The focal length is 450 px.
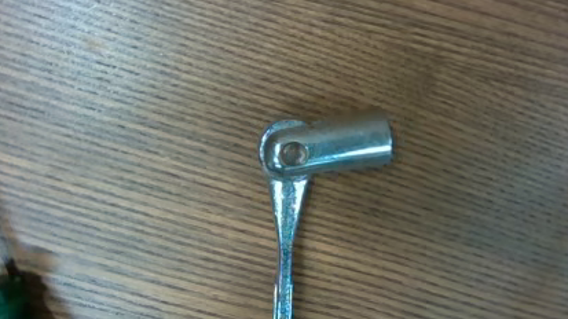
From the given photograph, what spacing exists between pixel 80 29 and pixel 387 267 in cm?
11.6

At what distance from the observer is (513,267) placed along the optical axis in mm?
143

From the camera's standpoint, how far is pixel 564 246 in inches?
5.64

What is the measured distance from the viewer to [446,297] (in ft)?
0.472

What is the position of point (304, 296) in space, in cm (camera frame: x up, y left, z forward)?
(-4.4, -0.7, 14.2)

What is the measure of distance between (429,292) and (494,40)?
0.081 meters

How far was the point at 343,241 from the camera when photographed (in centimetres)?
14.0

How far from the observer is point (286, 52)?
13.2 centimetres

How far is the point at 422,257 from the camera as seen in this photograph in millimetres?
142

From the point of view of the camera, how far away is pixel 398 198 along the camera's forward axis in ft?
0.455

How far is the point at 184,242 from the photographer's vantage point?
13.8 cm

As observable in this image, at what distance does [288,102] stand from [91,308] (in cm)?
8.9

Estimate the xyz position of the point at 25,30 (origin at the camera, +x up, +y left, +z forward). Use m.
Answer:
(0.036, 0.072, 0.129)

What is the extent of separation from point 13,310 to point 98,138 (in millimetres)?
55

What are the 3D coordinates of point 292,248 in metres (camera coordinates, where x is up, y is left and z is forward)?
(-0.028, -0.003, 0.138)

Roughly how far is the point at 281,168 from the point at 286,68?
3.0 cm

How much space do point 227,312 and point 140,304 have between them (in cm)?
2.8

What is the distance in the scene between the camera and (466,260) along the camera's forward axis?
14.2cm
